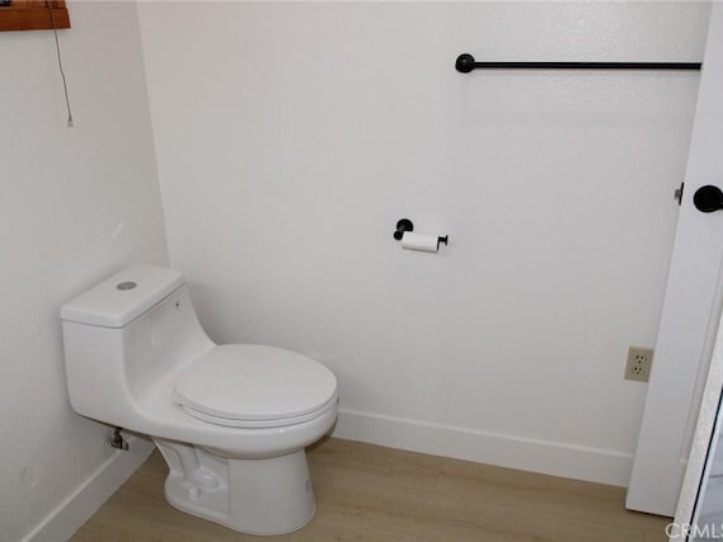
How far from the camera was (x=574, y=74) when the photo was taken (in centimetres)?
181

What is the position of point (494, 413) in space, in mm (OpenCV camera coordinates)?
(447, 477, 2241)

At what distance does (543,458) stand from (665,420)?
44cm

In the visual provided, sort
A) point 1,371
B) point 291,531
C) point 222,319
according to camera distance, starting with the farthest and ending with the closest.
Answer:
point 222,319, point 291,531, point 1,371

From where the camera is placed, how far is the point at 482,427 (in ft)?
7.45

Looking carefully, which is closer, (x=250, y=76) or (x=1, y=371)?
(x=1, y=371)

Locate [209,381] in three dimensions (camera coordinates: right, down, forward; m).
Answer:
(-0.44, 0.32, 1.94)

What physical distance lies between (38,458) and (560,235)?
161cm

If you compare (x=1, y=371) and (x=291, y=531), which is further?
(x=291, y=531)

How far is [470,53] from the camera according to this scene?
186 centimetres

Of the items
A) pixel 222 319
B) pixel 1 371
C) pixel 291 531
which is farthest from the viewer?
pixel 222 319

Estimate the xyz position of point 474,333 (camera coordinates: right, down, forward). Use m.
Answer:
(0.36, 0.20, 2.16)

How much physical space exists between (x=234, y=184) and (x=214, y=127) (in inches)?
7.6

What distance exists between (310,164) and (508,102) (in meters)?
0.63

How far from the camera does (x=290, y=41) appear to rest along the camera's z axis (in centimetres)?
199

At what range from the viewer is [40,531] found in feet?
6.14

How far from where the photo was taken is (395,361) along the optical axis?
2.27m

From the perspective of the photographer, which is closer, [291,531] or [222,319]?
[291,531]

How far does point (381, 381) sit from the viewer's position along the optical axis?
231 cm

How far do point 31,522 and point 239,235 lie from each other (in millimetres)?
1051

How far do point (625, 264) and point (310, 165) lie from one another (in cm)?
99

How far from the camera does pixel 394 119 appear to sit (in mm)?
1983

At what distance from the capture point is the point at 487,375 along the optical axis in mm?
2198
